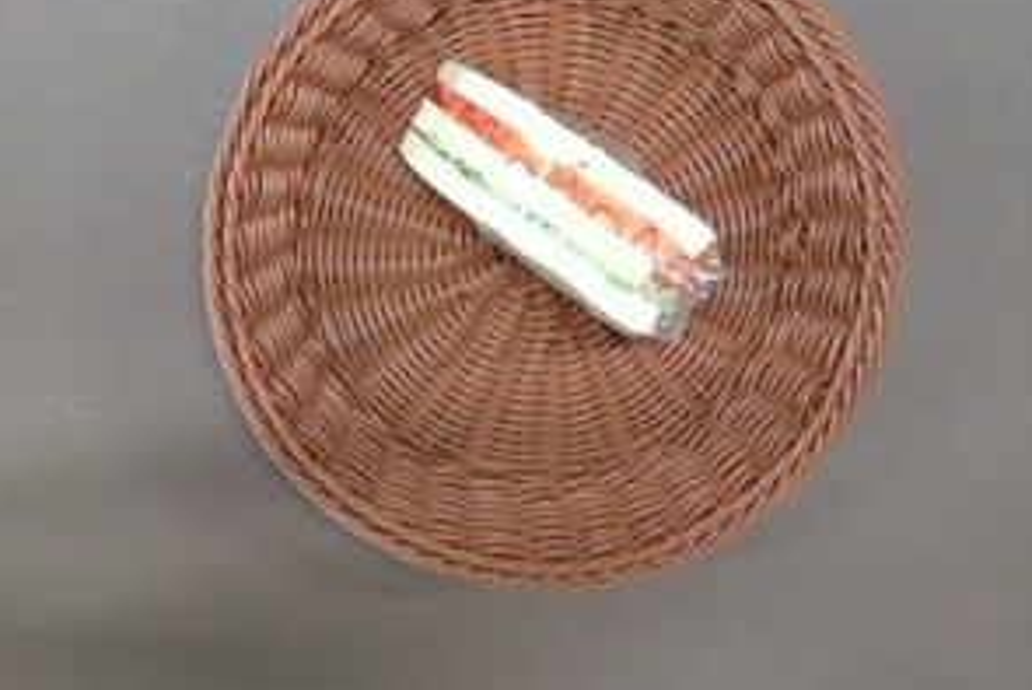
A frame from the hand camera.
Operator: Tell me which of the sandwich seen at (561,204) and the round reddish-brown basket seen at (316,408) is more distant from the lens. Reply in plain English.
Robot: Seen from the camera, of the sandwich seen at (561,204) and the round reddish-brown basket seen at (316,408) the further one is the round reddish-brown basket.
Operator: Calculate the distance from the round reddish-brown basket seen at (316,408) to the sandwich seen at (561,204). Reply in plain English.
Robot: Taking depth into account, the round reddish-brown basket seen at (316,408) and the sandwich seen at (561,204) are 15.1 cm apart.
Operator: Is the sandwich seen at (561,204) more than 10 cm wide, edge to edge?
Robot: nope
